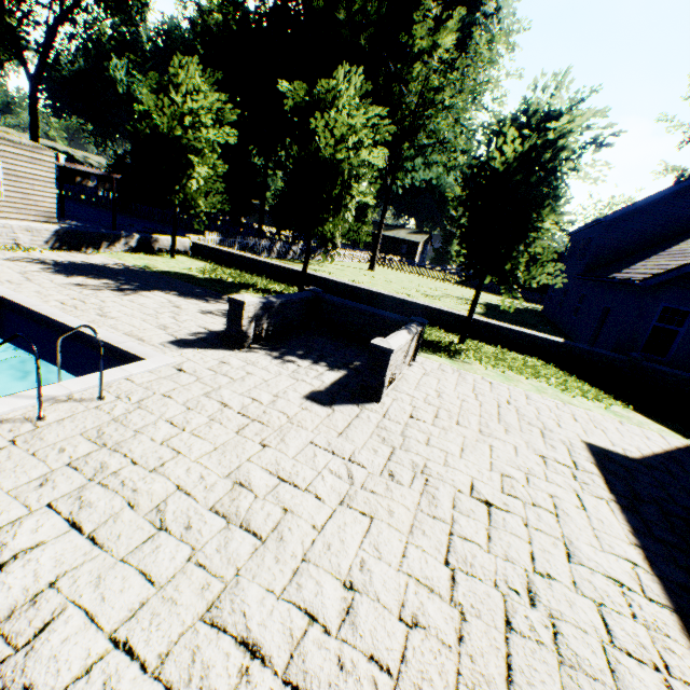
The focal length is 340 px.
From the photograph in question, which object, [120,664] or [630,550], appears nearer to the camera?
[120,664]

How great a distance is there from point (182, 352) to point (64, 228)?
1050cm

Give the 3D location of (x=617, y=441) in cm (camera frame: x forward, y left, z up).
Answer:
(690, -545, -193)

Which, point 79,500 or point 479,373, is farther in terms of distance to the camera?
point 479,373

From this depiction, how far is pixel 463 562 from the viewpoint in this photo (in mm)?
3322

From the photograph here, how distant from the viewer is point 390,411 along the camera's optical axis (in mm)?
6035

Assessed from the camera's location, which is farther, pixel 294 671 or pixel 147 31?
pixel 147 31

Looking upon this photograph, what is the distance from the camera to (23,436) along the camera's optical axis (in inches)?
144

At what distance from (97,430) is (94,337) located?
308 cm

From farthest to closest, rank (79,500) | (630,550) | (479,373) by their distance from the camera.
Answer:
(479,373), (630,550), (79,500)

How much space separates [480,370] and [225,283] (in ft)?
32.1

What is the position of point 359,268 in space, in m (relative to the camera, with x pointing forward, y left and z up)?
(33.44, -1.41, 7.37)

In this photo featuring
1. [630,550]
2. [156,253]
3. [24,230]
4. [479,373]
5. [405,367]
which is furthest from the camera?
[156,253]

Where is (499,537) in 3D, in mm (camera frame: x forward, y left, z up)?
(3734, -1675, -2083)

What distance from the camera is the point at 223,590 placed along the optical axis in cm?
261

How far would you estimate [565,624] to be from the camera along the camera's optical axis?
2.94 metres

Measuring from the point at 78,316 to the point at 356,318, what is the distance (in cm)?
626

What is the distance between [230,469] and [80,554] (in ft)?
4.70

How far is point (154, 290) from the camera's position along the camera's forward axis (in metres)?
10.2

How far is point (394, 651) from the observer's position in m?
2.46

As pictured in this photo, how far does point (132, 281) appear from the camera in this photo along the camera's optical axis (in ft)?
34.7

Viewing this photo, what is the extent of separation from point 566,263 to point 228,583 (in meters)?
31.9

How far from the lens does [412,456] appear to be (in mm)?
4848
